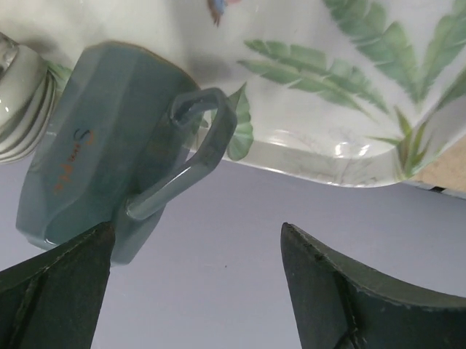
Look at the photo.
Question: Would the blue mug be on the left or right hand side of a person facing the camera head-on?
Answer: right

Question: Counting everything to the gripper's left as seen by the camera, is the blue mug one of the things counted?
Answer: yes

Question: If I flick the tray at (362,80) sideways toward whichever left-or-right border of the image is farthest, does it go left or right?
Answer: left

